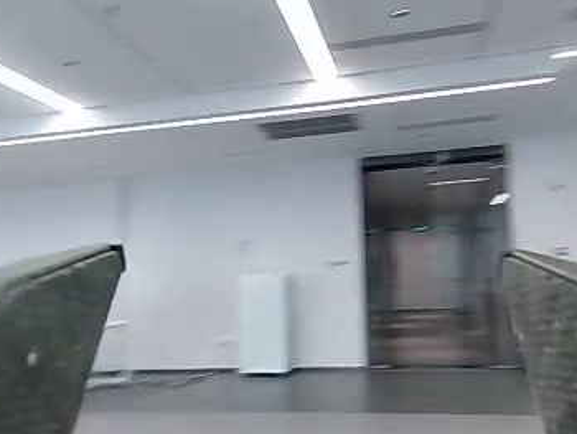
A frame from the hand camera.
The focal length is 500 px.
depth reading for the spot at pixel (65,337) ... 2.9 inches.
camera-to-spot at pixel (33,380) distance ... 2.6 inches.
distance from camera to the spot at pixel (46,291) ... 2.8 inches.
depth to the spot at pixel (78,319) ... 3.1 inches.
